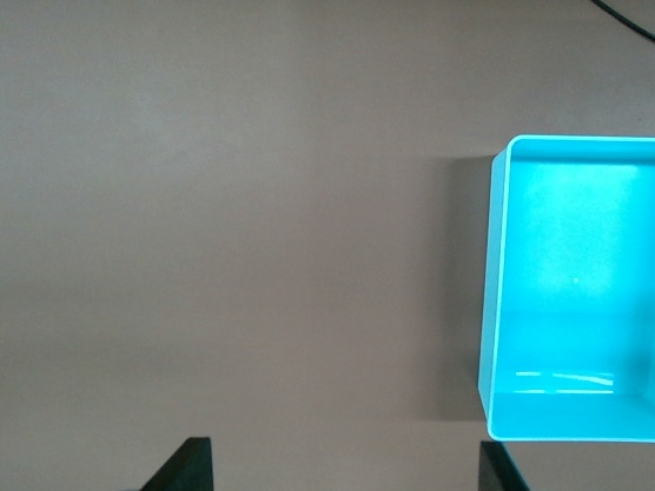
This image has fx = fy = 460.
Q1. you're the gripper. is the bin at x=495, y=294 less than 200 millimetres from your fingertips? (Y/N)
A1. N

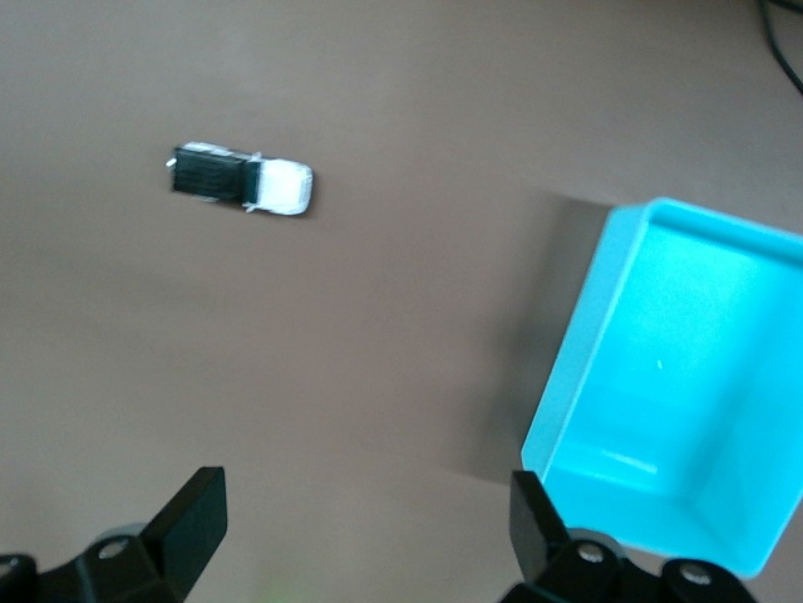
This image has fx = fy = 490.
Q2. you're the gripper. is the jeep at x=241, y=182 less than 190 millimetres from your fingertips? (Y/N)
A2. N

